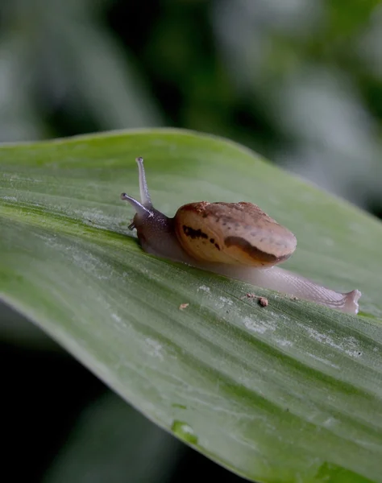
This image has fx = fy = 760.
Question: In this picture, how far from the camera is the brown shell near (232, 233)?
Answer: About 8.3 cm

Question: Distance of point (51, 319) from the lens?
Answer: About 6.6 cm

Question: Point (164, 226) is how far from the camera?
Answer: About 8.6 cm

